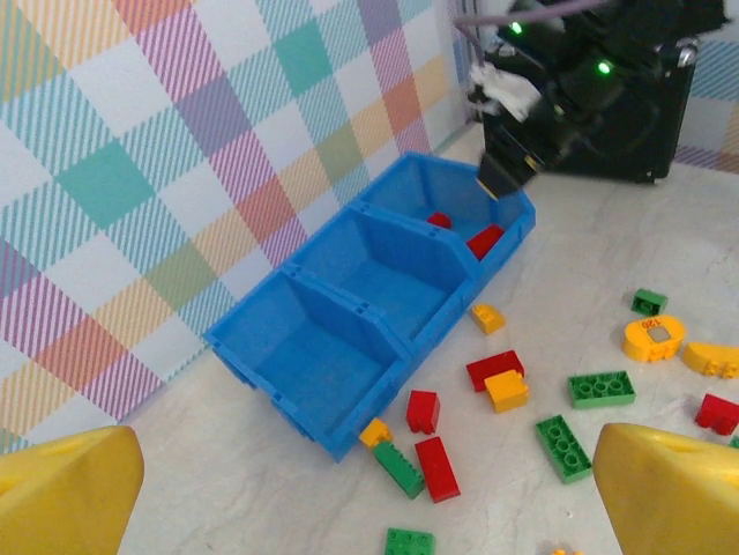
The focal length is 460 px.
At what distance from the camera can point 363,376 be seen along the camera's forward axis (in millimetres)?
630

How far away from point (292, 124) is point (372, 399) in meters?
0.460

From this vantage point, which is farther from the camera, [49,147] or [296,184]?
[296,184]

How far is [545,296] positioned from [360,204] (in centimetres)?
30.7

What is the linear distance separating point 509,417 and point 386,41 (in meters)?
0.661

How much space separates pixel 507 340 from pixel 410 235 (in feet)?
0.644

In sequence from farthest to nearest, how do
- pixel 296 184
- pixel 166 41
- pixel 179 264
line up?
pixel 296 184
pixel 179 264
pixel 166 41

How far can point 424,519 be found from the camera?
1.593 ft

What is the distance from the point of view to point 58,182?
0.548m

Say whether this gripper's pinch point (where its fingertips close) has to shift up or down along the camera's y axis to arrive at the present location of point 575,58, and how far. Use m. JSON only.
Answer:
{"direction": "up", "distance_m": 0.232}

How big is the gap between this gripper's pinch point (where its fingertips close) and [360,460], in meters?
0.493

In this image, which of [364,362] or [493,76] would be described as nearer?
[493,76]

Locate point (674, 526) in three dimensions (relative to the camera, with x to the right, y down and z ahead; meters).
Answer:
(0.049, 0.039, 0.071)

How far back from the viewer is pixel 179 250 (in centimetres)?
68.8

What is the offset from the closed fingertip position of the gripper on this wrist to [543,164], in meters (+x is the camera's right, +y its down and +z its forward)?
(0.184, -0.153, 0.371)

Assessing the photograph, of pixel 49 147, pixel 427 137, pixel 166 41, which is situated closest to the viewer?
pixel 49 147

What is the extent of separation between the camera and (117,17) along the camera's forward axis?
1.728 feet

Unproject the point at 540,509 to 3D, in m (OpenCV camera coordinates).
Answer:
(0.182, 0.236, 0.461)

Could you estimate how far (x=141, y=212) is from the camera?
62.9 cm

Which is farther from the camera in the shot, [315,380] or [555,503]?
[315,380]

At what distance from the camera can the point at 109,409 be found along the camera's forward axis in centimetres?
70.3

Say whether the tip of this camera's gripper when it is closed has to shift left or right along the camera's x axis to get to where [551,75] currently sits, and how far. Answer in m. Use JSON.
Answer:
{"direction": "right", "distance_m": 0.179}

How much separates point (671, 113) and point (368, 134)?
480 mm

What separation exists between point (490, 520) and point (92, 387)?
0.582 m

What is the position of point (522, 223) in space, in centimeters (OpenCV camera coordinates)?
(23.6, -8.2, 66.9)

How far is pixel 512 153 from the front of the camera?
476mm

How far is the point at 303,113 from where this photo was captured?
0.745m
